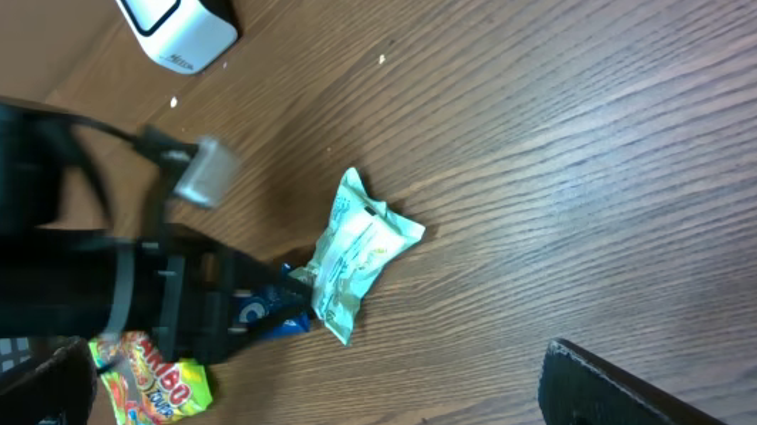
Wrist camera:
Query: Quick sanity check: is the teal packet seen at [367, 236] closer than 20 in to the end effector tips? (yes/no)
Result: yes
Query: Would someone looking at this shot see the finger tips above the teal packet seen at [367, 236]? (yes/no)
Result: no
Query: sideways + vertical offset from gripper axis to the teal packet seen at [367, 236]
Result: 1.5 in right, then 3.9 in down
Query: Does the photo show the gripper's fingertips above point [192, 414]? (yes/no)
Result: yes
